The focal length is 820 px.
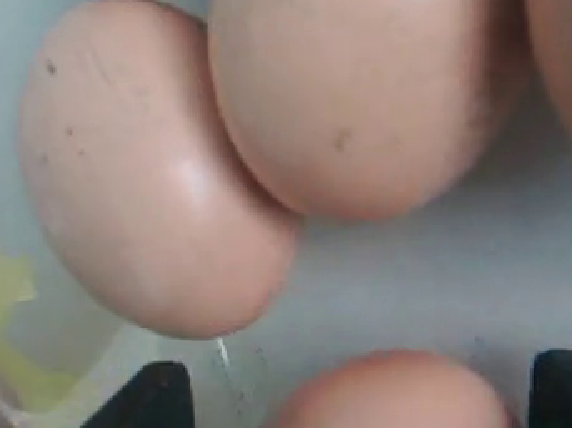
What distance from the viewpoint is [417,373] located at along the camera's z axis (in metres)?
0.108

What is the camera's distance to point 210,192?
114 millimetres

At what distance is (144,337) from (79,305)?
0.067 feet

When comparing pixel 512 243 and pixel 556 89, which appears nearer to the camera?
pixel 556 89

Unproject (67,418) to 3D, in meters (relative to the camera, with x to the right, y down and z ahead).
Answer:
(-0.045, 0.043, 0.178)

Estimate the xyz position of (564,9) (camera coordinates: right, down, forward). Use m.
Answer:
(0.027, -0.020, 0.078)

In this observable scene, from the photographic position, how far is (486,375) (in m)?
0.134

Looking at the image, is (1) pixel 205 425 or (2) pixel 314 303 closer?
(1) pixel 205 425

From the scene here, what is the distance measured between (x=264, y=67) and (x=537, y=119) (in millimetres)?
49

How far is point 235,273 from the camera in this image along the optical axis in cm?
11.8

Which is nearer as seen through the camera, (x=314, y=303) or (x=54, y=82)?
(x=54, y=82)

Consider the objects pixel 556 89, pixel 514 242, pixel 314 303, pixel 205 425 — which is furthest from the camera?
pixel 314 303

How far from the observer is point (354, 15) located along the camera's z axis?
0.292ft

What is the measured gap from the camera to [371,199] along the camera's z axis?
0.100 metres

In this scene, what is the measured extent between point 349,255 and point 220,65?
5.4 centimetres

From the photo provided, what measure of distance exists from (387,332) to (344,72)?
0.216 feet

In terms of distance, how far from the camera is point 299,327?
0.514ft

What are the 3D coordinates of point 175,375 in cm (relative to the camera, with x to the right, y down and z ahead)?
(-1.4, 2.1, 11.2)

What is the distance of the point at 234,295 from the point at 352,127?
0.120 ft

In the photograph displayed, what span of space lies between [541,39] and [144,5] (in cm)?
6.4

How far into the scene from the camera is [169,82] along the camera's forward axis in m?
0.115

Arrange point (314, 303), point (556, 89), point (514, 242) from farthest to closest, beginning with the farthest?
point (314, 303), point (514, 242), point (556, 89)

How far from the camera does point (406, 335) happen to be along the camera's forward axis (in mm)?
142
